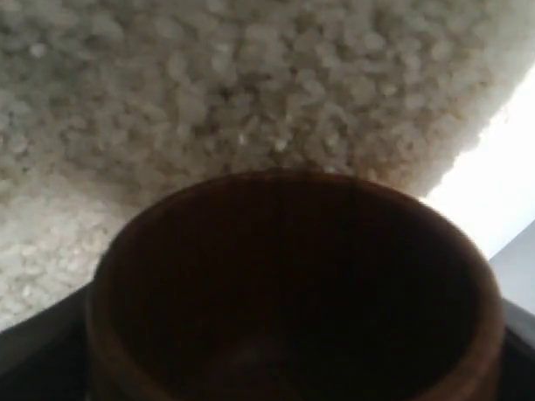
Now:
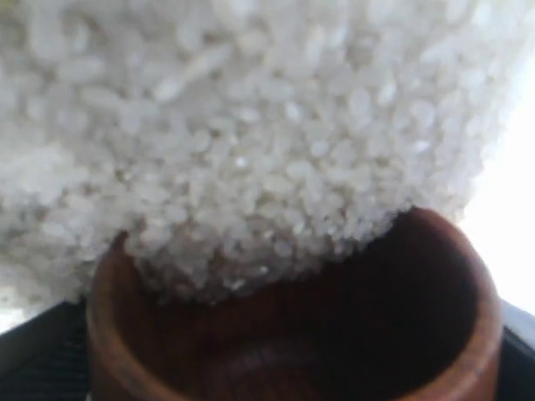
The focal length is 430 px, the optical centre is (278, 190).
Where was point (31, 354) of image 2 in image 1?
on the gripper
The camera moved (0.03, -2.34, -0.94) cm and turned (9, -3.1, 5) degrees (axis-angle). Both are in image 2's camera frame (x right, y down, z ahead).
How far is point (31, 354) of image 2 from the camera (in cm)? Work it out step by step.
In image 1: it moves with the camera, so can't triangulate
Estimated depth ~ 7.1 cm
